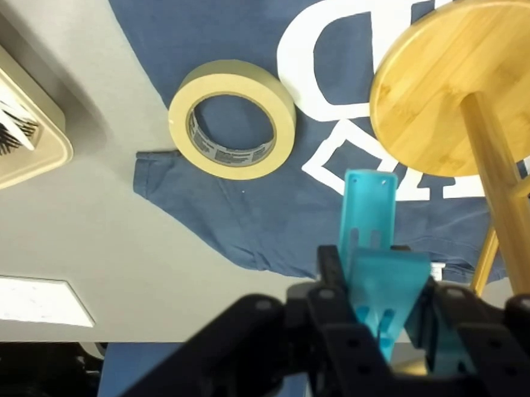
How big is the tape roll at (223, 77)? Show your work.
True size ≈ 11.1 cm
Edges: (177, 91), (291, 148)
Size in the image = √((291 − 177)² + (148 − 91)²) = 127 px
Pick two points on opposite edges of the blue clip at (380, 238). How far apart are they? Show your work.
True size ≈ 5.9 cm
Edges: (365, 170), (400, 330)
Size in the image = √((400 − 365)² + (330 − 170)²) = 164 px
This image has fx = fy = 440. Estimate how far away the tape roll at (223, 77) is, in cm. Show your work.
Distance from the camera = focal length × true size / size in the image = 440 × 11.1 / 127 = 38.5 cm
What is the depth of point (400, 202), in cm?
46.5
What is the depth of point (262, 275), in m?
0.61
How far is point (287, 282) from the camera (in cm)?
62.0
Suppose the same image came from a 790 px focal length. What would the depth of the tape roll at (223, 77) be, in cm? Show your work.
Distance from the camera = focal length × true size / size in the image = 790 × 11.1 / 127 = 69.0 cm
